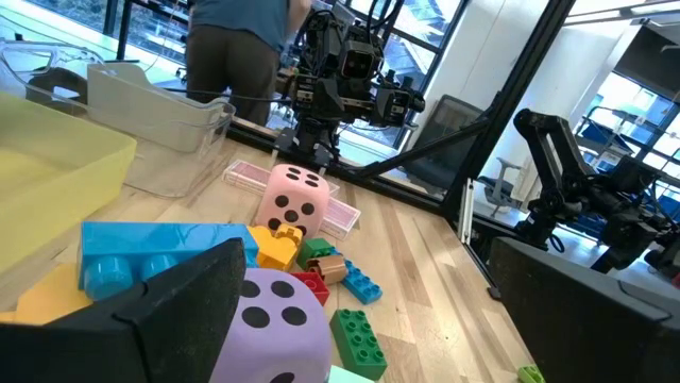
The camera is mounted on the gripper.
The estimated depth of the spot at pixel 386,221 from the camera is 64.7 centimetres.
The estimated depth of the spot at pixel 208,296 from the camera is 8.2 centimetres.
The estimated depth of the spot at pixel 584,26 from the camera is 358.0 centimetres.
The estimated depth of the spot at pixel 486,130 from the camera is 73.9 centimetres.
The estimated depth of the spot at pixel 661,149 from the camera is 382.7 centimetres.
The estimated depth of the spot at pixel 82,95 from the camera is 56.2 centimetres.
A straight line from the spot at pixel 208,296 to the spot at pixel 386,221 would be 57.7 centimetres long.
